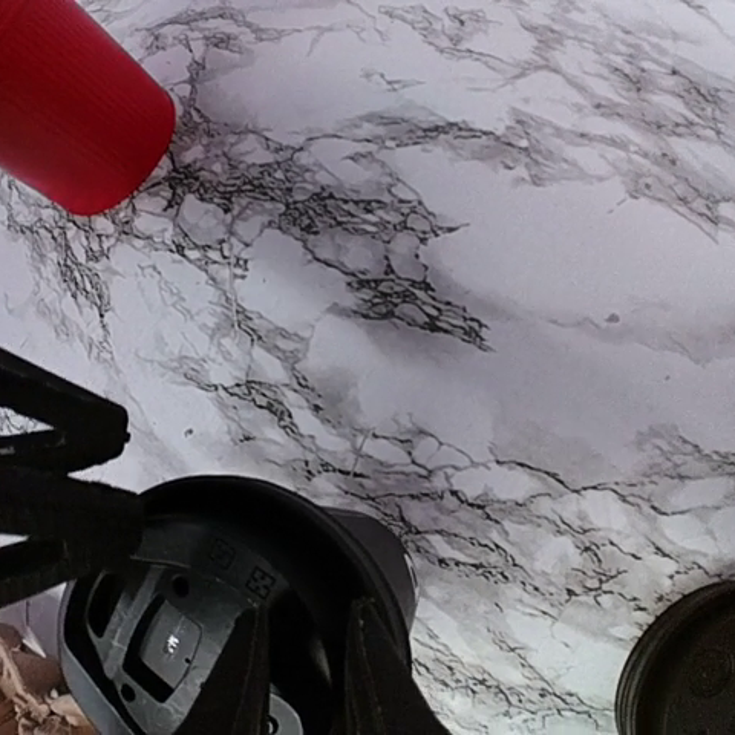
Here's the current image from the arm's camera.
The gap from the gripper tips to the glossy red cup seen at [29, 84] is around 26 centimetres.
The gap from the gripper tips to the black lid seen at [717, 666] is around 16 centimetres.
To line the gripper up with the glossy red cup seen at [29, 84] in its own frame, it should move 13 centimetres left and 12 centimetres up.
